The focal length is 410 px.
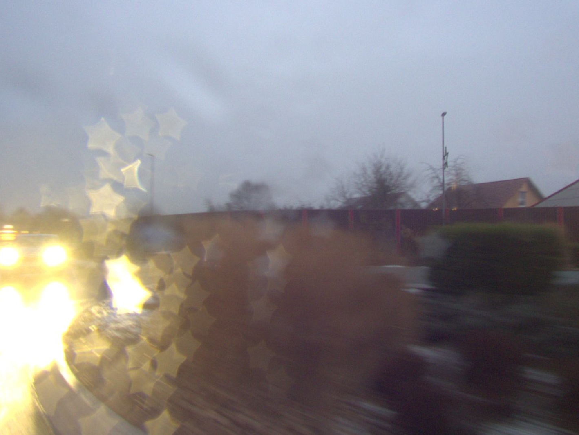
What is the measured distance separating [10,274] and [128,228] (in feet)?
102

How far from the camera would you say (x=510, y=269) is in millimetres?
5283

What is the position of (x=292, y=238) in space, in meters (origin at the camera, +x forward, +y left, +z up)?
(3.67, -0.03, -0.18)

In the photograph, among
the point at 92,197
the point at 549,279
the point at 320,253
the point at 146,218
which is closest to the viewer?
the point at 320,253

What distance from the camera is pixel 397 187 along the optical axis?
54.7m

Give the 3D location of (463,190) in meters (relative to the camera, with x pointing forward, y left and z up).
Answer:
(39.41, -17.00, 2.53)

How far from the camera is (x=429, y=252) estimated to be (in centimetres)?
611

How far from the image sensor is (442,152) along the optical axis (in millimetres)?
23497

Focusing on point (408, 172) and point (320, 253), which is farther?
point (408, 172)

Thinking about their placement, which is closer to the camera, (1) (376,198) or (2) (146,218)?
(2) (146,218)

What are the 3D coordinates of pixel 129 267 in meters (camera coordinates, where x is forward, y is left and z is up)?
(18.87, 7.36, -2.25)

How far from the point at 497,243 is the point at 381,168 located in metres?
48.5

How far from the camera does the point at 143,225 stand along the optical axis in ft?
133

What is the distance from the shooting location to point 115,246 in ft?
143

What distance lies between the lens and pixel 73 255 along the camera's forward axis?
26.6m

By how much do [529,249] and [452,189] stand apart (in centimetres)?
3775

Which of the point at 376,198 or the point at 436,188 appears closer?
the point at 436,188

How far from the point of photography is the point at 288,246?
3563mm

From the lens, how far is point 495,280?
17.7 ft

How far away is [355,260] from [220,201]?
8.06 meters

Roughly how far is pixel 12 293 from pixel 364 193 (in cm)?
4708

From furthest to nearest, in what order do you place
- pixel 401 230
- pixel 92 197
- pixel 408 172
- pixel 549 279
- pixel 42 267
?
pixel 92 197, pixel 408 172, pixel 401 230, pixel 42 267, pixel 549 279

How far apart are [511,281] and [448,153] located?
61.7ft
